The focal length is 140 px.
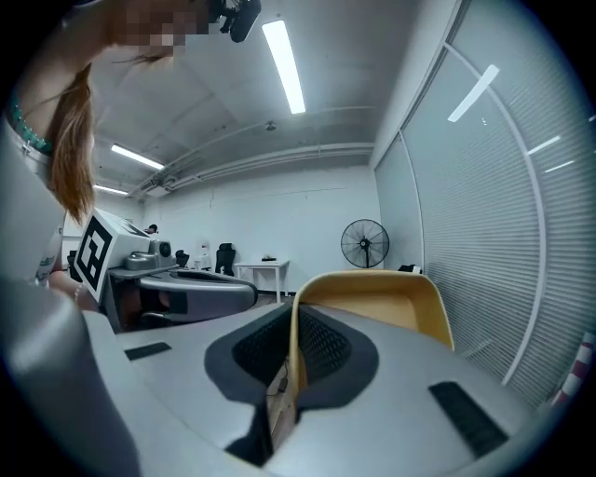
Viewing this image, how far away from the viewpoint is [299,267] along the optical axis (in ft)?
8.859

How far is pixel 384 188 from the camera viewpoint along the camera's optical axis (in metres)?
1.981

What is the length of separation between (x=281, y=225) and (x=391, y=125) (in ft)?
8.080

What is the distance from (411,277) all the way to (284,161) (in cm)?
282.1

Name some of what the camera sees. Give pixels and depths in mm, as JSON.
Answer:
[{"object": "container", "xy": [378, 305], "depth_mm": 125}]

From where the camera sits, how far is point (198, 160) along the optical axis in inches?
109.08

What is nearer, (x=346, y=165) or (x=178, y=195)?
(x=346, y=165)

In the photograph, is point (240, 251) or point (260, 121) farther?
point (240, 251)

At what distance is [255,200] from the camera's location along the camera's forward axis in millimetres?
2929

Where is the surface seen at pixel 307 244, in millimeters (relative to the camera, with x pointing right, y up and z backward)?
(188, -197, -2687)

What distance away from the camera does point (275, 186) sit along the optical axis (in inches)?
112.76

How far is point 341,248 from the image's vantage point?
2.557 meters

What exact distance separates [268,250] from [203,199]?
7.433ft

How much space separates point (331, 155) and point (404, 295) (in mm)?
2731

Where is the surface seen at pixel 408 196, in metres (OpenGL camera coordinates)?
(1.261, 0.437, -1.331)

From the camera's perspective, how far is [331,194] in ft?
8.663

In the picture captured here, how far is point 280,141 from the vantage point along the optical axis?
8.498 feet
